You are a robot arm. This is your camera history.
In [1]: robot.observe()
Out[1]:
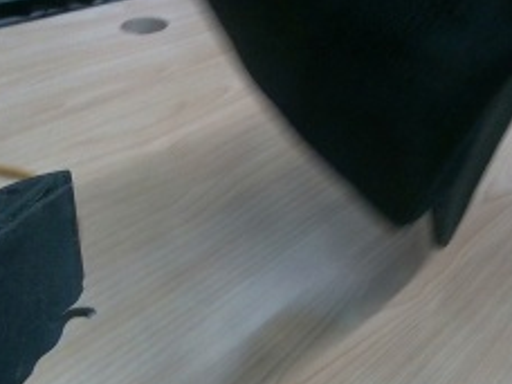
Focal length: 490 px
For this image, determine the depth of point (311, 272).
0.26 m

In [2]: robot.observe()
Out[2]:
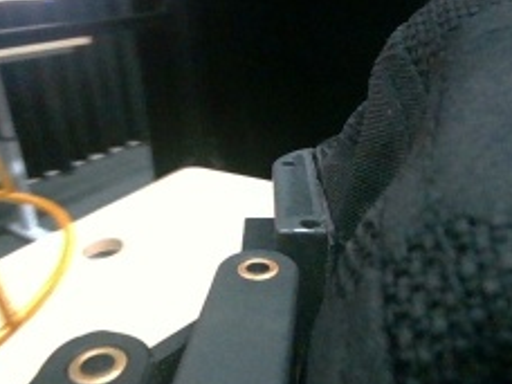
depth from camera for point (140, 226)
0.61 m

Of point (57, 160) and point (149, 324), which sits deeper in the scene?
point (57, 160)

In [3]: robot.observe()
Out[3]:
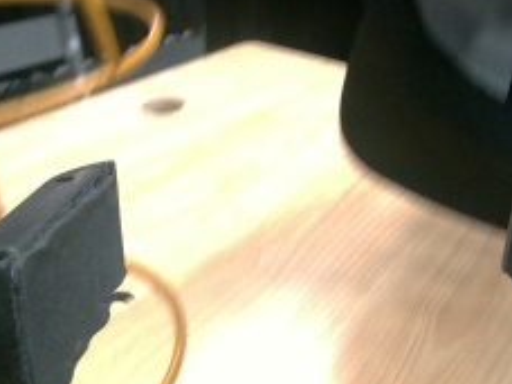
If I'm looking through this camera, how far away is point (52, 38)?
1.78 m

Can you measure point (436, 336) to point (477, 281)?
0.06 m

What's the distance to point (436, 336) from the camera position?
0.29 m

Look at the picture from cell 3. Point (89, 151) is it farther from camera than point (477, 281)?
yes

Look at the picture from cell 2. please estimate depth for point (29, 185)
2.41 m

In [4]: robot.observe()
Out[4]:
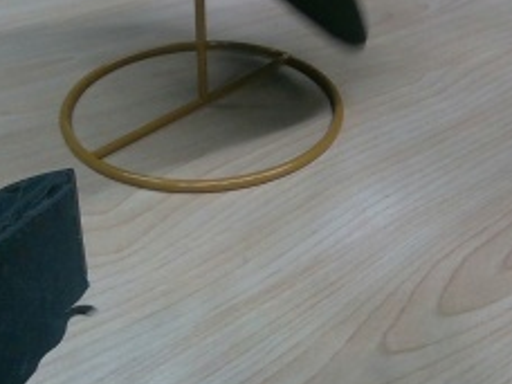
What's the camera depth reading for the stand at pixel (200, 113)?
0.28 m

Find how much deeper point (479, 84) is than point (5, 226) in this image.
0.24 m

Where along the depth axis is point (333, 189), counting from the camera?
0.23 m

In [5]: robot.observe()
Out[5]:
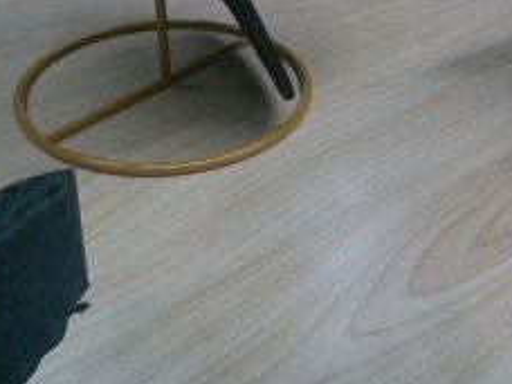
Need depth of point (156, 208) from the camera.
0.20 m

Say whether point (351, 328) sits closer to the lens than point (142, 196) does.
yes

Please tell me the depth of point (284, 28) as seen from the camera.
0.34 m

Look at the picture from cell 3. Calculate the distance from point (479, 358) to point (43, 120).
0.49 m

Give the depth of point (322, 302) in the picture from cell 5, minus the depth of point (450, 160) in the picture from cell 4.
-0.08 m

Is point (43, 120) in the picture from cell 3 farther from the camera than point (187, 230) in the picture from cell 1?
yes

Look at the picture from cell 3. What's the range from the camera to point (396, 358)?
0.28 m

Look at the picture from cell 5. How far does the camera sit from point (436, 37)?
0.33 m

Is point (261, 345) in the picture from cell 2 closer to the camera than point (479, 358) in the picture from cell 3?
yes

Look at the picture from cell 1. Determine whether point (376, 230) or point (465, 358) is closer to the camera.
point (465, 358)

